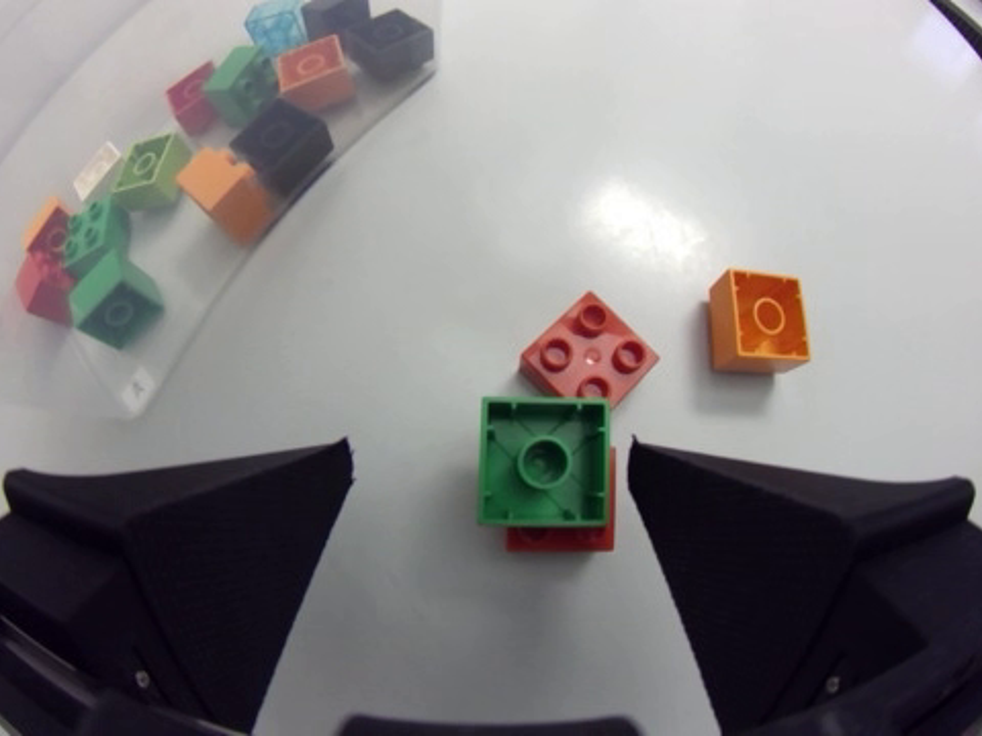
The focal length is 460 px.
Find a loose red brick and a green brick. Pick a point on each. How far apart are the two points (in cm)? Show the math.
Loose red brick: pixel (588, 350), depth ≈ 13.9 cm
Green brick: pixel (545, 454), depth ≈ 11.3 cm
Difference in the image plane ≈ 3.0 cm
Depth difference = 13.9 - 11.3 = 2.6 cm
Straight-line distance = √(difference in the image plane² + depth difference²) = √(3.0² + 2.6²) = 4.0 cm
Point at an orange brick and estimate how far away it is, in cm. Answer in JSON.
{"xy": [760, 324], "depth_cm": 13.9}
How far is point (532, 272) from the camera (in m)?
0.168
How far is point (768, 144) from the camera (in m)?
0.188
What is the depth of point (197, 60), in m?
0.092
